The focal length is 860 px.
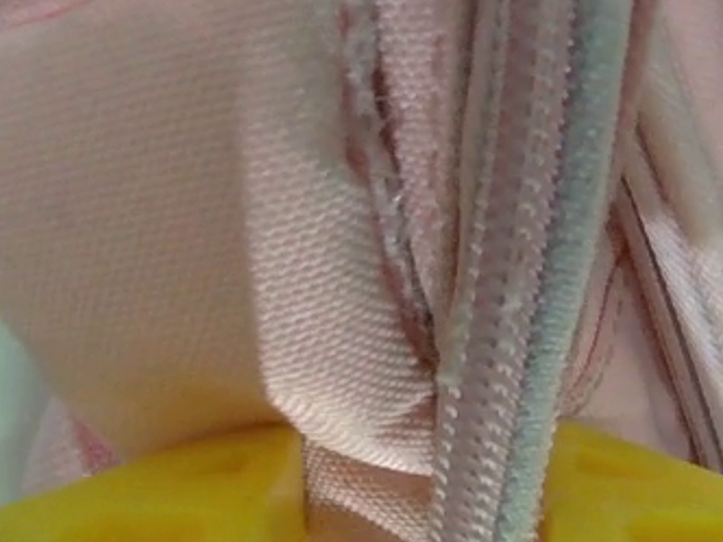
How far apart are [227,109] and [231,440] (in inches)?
1.26

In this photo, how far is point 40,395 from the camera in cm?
10.3

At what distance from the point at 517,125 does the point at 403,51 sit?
0.01 m

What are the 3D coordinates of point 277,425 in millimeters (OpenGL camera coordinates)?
(-8, -15, -84)

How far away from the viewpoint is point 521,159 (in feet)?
0.23

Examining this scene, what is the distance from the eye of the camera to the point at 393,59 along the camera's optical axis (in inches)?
2.73

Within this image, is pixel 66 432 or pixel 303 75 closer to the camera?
pixel 303 75

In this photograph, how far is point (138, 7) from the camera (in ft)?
0.24

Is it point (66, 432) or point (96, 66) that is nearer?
point (96, 66)

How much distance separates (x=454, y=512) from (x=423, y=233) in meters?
0.03

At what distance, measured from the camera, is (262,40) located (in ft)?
0.23

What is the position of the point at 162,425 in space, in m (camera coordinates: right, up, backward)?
(-0.020, -0.015, -0.087)

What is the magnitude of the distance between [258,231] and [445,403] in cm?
2.2

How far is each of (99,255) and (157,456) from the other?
0.064ft

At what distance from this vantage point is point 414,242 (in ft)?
0.24

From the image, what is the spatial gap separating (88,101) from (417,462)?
44mm

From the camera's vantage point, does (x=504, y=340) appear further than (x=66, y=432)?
No

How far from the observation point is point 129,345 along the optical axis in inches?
3.26

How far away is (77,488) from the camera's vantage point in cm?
7.5

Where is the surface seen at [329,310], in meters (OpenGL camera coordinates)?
(-0.003, -0.003, -0.076)

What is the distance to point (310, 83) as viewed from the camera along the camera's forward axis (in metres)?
0.07
